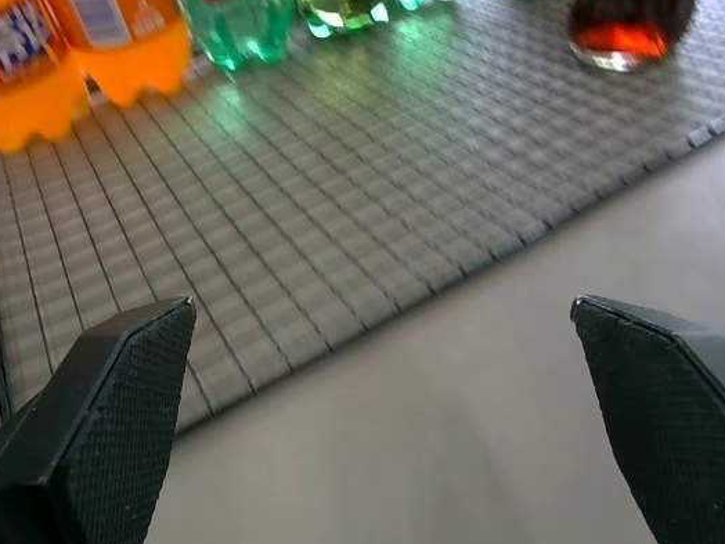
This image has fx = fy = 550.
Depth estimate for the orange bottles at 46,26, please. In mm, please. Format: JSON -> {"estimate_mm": 234}
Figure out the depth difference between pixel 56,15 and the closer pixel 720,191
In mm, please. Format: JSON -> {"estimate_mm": 38}
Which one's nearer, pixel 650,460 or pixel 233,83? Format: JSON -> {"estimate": "pixel 650,460"}
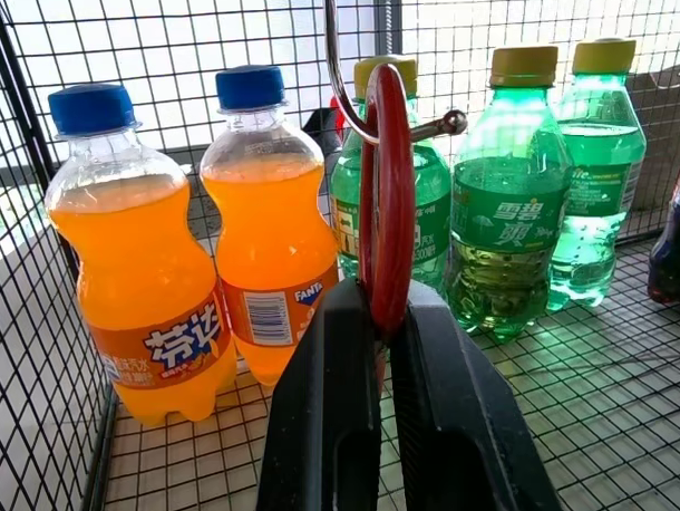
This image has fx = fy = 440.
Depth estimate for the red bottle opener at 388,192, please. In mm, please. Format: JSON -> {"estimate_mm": 66}
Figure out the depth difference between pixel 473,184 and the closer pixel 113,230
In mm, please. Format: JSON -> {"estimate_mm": 61}
